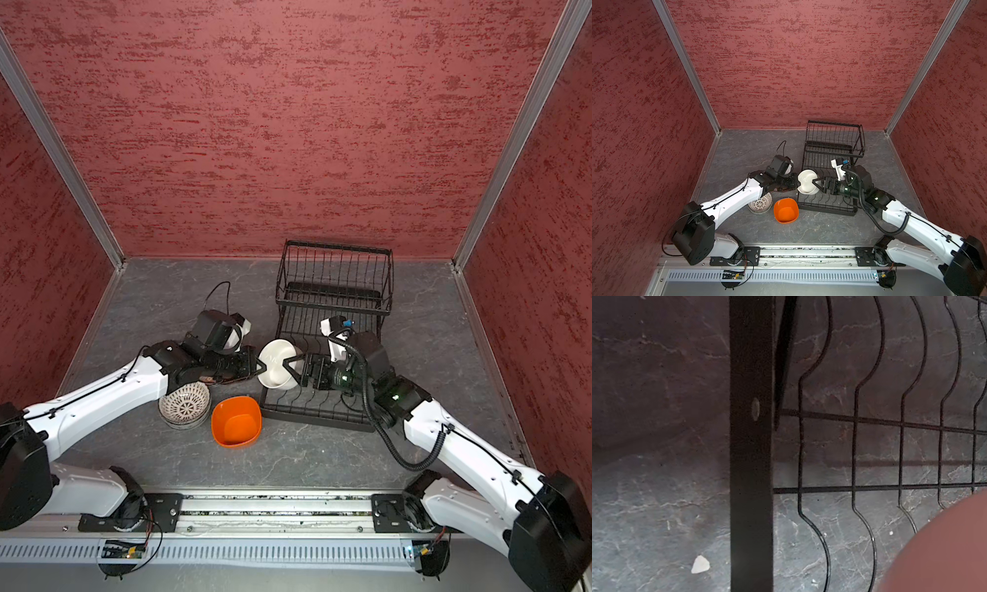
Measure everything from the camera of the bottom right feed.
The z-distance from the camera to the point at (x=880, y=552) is 0.247 m.
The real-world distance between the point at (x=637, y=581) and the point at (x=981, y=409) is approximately 0.268 m.
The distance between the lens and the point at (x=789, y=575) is 0.220 m.
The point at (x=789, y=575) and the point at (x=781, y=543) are 0.018 m apart.
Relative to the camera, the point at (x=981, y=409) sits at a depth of 0.297 m.
